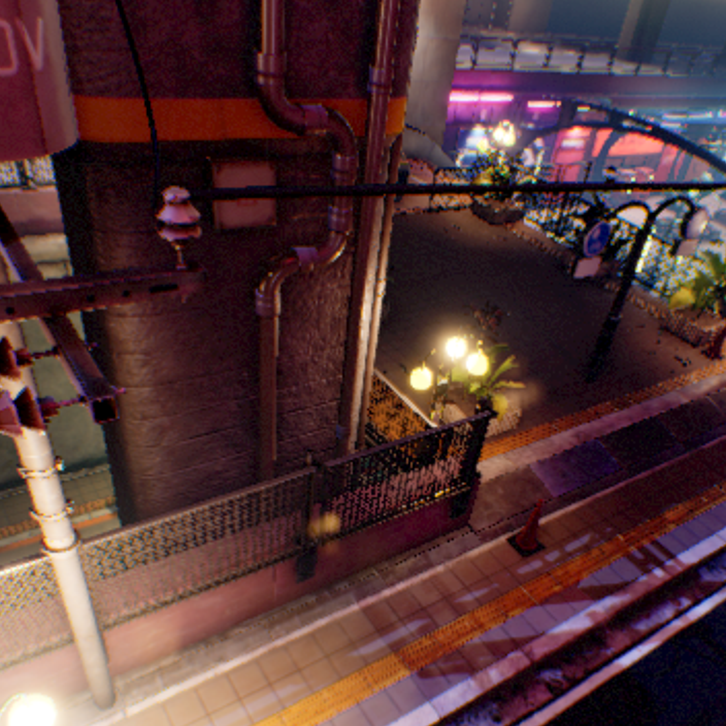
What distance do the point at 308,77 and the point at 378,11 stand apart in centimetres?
79

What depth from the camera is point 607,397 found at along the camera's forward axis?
12.1 m

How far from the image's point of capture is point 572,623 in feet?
25.4

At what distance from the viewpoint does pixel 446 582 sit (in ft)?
26.7

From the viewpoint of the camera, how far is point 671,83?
41.9 metres

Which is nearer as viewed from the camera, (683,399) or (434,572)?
(434,572)

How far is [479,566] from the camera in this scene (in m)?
8.44

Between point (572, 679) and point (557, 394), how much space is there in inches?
228

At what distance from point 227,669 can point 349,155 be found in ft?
17.7

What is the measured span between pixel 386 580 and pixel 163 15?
613 centimetres

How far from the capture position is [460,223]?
19.0m

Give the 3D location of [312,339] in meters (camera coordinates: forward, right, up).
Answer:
(7.86, -0.56, 0.21)

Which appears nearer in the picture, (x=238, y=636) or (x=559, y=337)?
(x=238, y=636)

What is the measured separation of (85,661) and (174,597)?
3.09 ft

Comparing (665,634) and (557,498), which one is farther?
(557,498)

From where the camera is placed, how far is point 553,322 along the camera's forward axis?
1447 centimetres

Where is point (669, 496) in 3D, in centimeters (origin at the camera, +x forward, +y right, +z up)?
(1009, 494, -216)

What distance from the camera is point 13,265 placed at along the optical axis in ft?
8.69

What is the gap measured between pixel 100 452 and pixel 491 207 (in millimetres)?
12601

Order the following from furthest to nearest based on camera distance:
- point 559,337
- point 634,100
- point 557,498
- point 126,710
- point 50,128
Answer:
point 634,100 > point 559,337 > point 557,498 > point 126,710 > point 50,128

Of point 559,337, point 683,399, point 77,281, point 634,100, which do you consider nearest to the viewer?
point 77,281

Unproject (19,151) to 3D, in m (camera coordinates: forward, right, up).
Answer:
(2.72, -1.27, 0.75)

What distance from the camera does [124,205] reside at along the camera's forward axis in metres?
6.08
